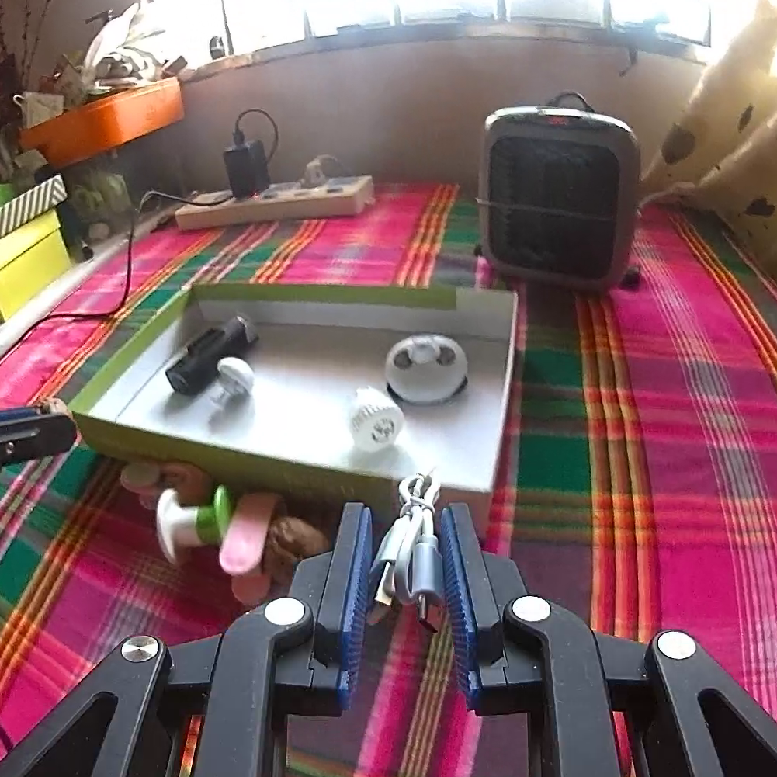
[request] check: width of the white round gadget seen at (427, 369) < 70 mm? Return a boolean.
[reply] True
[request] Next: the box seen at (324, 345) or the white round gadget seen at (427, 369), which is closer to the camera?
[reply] The white round gadget.
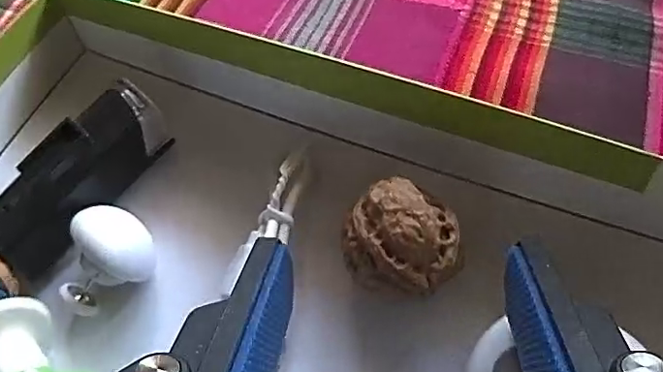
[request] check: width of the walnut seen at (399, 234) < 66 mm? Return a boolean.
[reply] True
